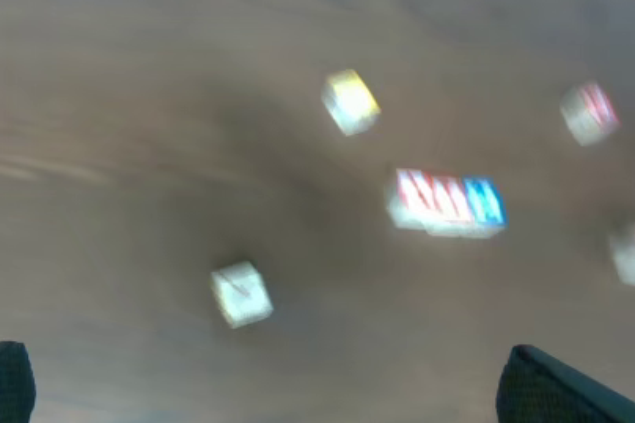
What would you say the width of the white block at pixel 349,102 is?
(1) 8 cm (2) 4 cm
=> (2)
